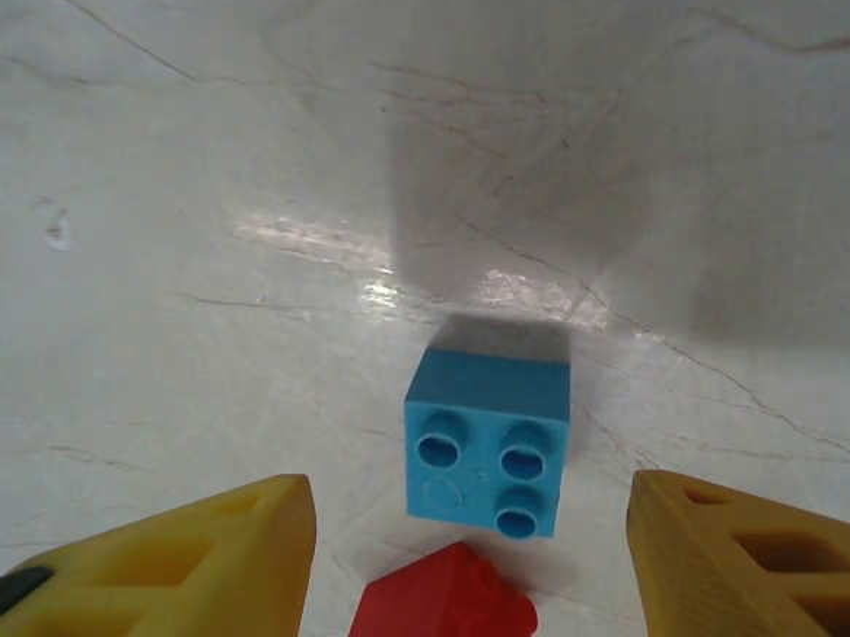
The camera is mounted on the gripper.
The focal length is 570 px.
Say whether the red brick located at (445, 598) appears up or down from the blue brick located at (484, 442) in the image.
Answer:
down
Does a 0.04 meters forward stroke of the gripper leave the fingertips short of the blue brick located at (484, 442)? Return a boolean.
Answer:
false
